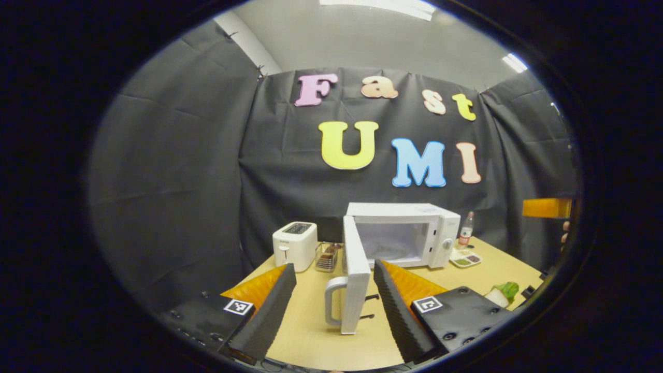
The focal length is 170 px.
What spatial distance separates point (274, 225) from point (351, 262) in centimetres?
80.1

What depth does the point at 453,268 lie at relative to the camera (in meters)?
0.492

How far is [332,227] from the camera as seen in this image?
35.46 inches

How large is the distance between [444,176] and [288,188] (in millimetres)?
969

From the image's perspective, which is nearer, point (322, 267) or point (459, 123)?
point (322, 267)

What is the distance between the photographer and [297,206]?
896mm

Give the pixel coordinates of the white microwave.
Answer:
(402, 232)

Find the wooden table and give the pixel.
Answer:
(305, 331)

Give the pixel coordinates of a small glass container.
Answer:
(327, 256)

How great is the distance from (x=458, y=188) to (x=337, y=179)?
0.809 meters

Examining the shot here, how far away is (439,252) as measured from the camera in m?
0.500

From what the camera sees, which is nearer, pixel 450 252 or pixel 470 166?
pixel 450 252

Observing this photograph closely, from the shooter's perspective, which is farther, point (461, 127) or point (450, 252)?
point (461, 127)

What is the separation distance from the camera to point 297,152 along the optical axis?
92.1 centimetres

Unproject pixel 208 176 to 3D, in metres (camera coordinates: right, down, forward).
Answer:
(-0.619, -0.072, 0.662)

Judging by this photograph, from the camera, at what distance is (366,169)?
90.8cm

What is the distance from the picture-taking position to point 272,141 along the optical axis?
3.022 feet

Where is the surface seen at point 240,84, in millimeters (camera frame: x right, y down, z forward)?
(-636, -825, 790)

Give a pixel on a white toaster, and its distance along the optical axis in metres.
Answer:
[296,243], 0.551 metres

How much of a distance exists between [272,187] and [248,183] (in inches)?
6.43

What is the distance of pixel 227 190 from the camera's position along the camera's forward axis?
2.557 ft
